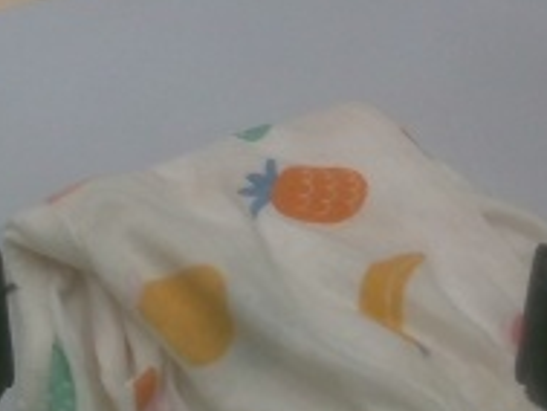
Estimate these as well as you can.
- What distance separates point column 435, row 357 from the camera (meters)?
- 0.166 meters
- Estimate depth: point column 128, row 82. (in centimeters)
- 25.9 centimeters
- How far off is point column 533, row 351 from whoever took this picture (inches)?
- 3.6 inches
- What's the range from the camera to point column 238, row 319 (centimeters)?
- 16.4 centimeters
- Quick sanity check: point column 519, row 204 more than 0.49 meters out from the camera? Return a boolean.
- false
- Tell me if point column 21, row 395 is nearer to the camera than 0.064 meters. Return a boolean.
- false
